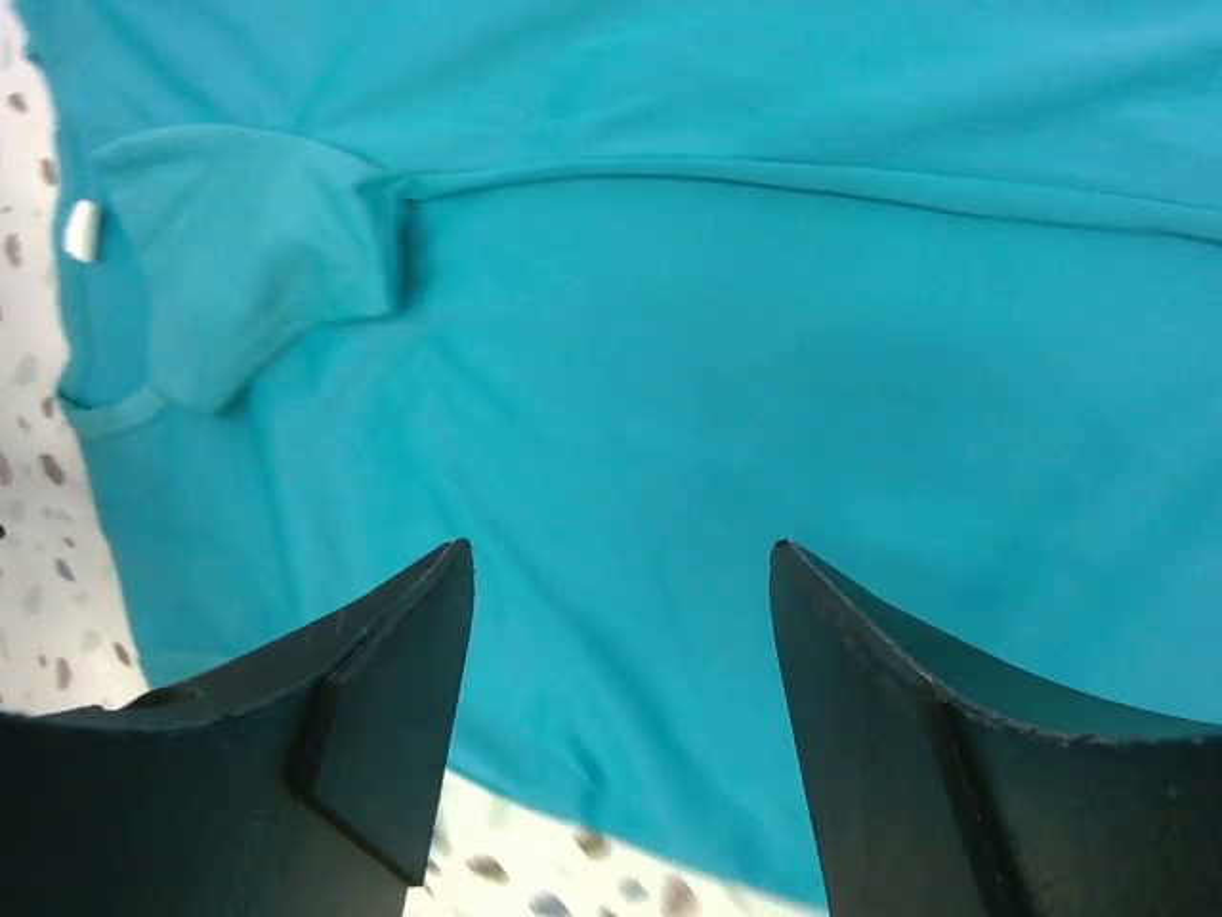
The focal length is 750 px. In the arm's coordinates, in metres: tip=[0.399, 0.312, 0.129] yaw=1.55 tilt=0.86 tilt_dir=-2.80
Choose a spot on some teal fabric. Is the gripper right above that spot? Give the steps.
Teal fabric: pixel (625, 295)
Going straight down, the gripper lands at: (750, 494)
Offset right in the image ≈ -0.042 m
Offset up in the image ≈ 0.067 m
Image right, in the arm's axes = (cos(yaw), sin(yaw)) = (cos(1.55), sin(1.55)) = (0.021, 1.000)
Image up, in the arm's axes = (-sin(yaw), cos(yaw)) = (-1.000, 0.021)
Move = offset right · image right + offset up · image up = -0.042 · (0.021, 1.000) + 0.067 · (-1.000, 0.021) = (-0.068, -0.041) m
Target = tip + move = (0.399, 0.312) + (-0.068, -0.041) = (0.331, 0.271) m
Length of the move = √((-0.068)² + (-0.041)²) = 0.079 m
Lined up (within 0.02 m)? 0.079 ≥ 0.02, so no
